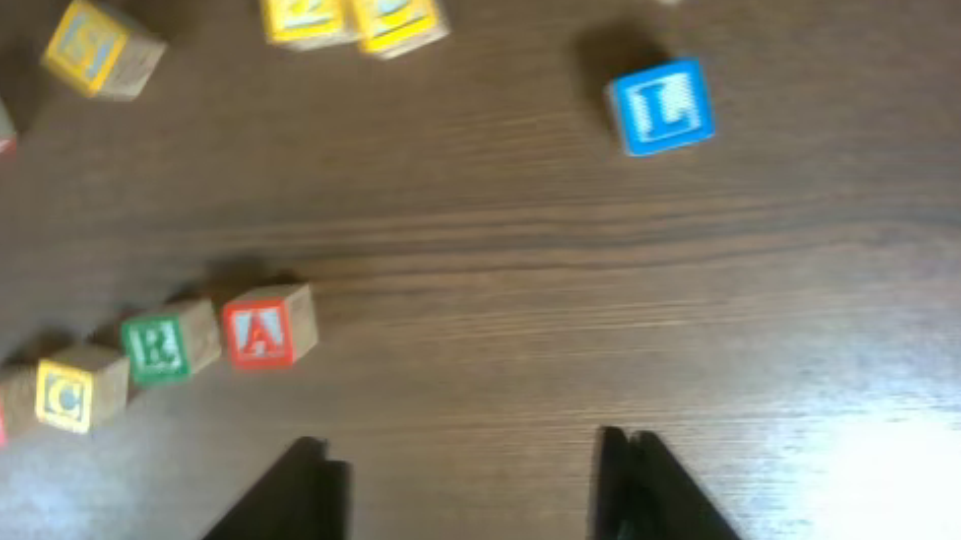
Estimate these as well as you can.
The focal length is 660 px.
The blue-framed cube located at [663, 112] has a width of 3 centimeters.
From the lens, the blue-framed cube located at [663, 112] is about 25 centimeters away.
